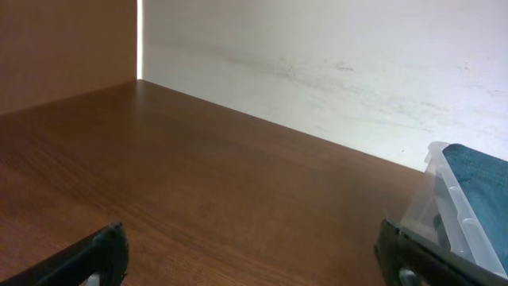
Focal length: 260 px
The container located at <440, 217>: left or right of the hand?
Right

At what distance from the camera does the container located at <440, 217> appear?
241 millimeters

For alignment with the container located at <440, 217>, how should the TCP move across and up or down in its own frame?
Right by 175 millimeters / down by 96 millimeters

